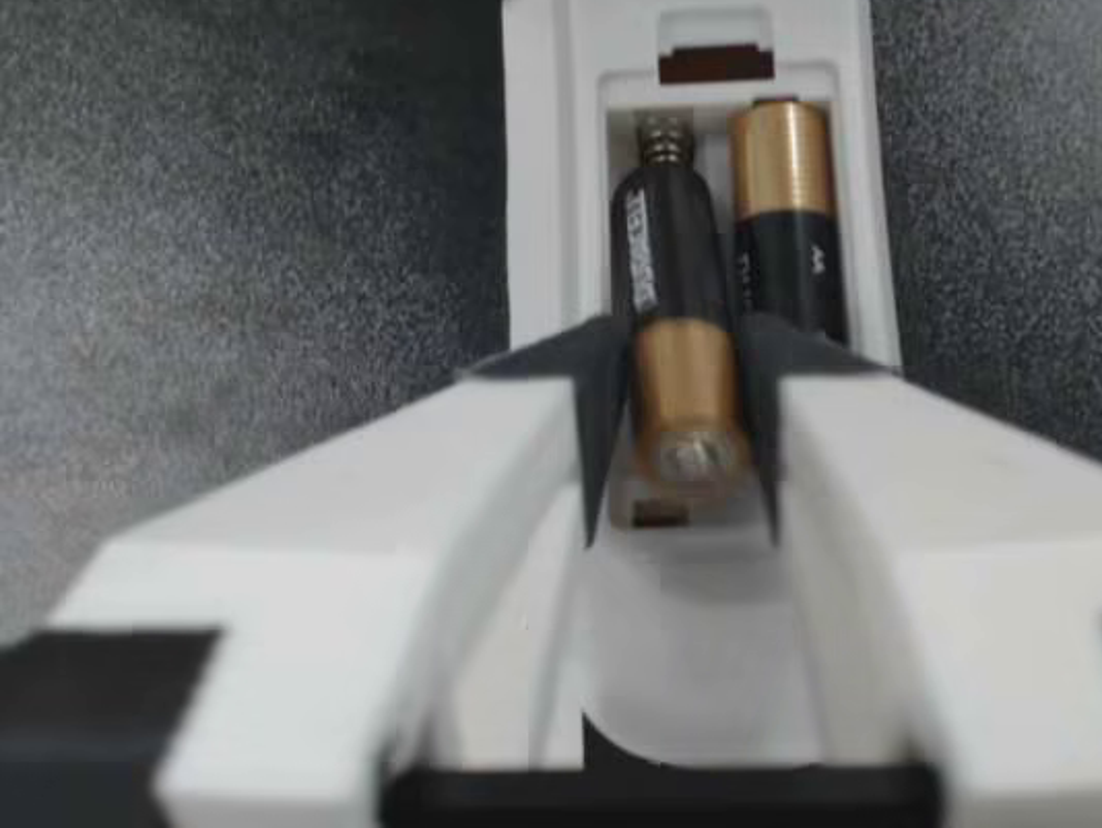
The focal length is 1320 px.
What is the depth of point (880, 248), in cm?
17.0
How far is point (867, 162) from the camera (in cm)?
17.3
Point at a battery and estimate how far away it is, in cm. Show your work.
Location: (787, 217)
Edge pixels: (735, 227), (836, 219)
Span in pixels = sqrt((836 - 735)^2 + (227 - 219)^2) = 101 px
True span: about 1.3 cm
Depth = focal length * true span / span in pixels = 1320 * 1.3 / 101 = 17.0 cm
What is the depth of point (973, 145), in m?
0.200
